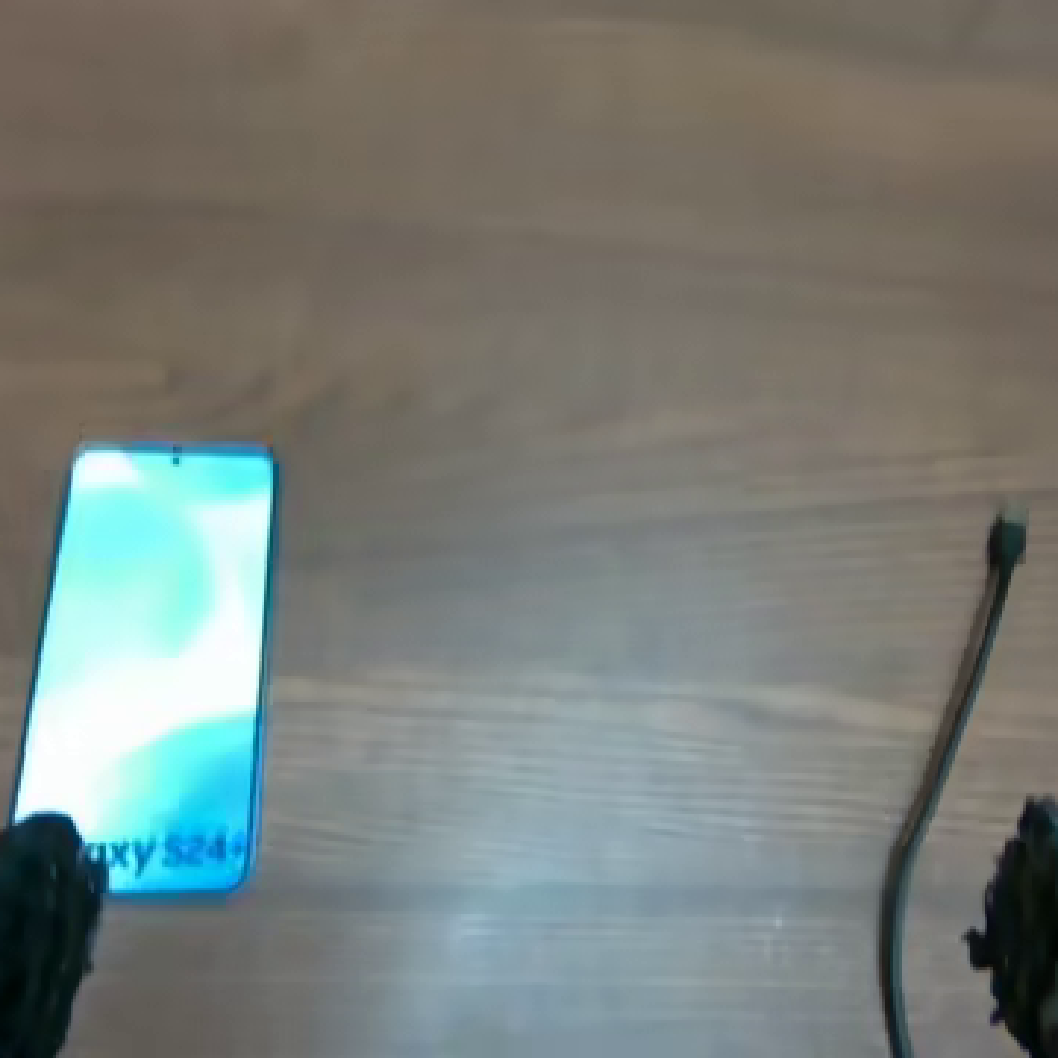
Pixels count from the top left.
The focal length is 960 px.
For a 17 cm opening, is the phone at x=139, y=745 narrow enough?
yep

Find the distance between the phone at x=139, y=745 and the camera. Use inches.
roughly 12.4 in

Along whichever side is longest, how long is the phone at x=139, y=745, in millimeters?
roughly 161 mm

